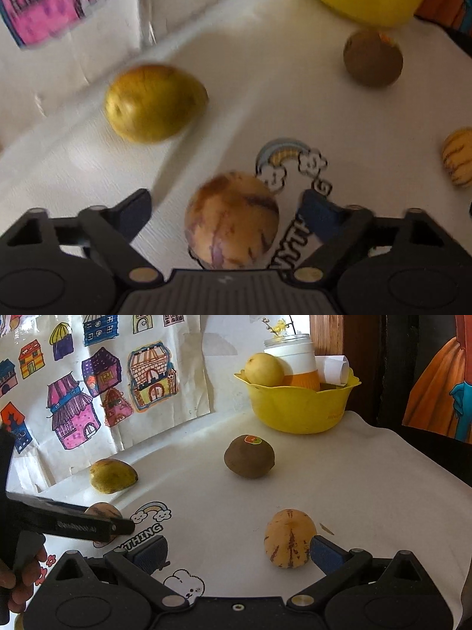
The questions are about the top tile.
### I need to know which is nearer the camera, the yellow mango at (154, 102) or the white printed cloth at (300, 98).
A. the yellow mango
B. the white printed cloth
A. the yellow mango

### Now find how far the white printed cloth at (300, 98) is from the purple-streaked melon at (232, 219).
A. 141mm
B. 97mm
A. 141mm

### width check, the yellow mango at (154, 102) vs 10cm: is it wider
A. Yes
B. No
B. No

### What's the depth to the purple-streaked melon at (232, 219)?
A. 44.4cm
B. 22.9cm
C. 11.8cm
C. 11.8cm

